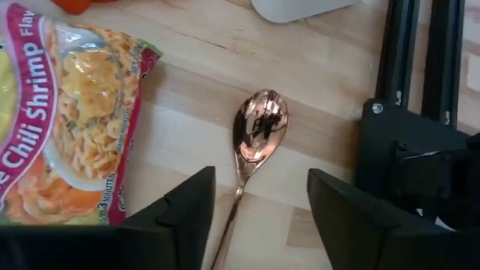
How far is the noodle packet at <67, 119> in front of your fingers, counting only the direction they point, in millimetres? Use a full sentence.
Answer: Counting only the direction the gripper points, the noodle packet at <67, 119> is ahead of the jaw tips by 34 millimetres.
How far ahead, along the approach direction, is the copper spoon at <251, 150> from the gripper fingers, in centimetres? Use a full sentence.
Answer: The fingertips would draw level with the copper spoon at <251, 150> after a forward move of 7.3 centimetres.
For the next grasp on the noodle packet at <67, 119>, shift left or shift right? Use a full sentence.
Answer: For alignment with the noodle packet at <67, 119>, the direction of travel is left.
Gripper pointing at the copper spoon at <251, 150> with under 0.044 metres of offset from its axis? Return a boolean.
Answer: true
